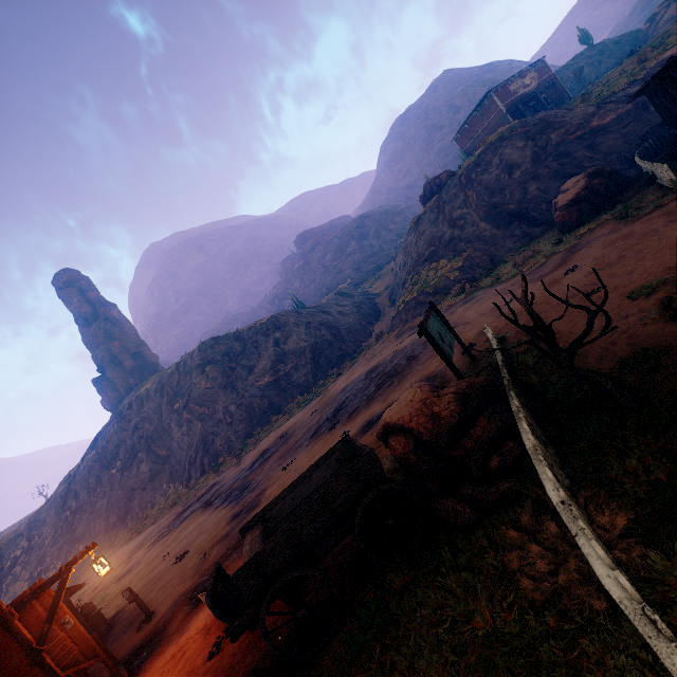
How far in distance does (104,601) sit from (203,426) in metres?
19.7

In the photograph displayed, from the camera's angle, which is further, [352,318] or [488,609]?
[352,318]

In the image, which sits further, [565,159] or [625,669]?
[565,159]

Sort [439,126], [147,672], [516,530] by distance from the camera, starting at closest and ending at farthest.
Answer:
[516,530] → [147,672] → [439,126]

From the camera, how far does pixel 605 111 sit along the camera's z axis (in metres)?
24.1

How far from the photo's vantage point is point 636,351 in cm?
587

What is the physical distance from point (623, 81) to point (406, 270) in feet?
70.8

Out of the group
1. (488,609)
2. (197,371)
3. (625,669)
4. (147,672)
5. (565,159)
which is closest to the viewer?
(625,669)

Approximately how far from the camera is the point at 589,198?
1666 centimetres

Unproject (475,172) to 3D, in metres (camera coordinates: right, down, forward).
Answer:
(11.86, -14.33, 29.30)

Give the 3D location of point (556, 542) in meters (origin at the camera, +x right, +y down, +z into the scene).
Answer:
(2.27, 2.12, 3.52)

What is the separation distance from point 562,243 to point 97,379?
7074cm

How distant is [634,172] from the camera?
2022 cm

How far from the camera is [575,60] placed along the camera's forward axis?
5359 cm

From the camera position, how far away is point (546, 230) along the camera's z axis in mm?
22766

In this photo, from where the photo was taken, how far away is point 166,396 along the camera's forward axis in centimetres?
4422

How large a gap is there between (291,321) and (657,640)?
38.6 m

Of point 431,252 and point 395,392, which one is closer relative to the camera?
point 395,392

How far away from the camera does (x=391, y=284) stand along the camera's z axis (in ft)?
151

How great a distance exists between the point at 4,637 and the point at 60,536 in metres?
42.7

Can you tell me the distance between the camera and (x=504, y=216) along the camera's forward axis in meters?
25.7

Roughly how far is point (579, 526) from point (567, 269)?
40.5 feet

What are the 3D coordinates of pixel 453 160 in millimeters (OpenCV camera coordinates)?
(23777, -36925, 70125)
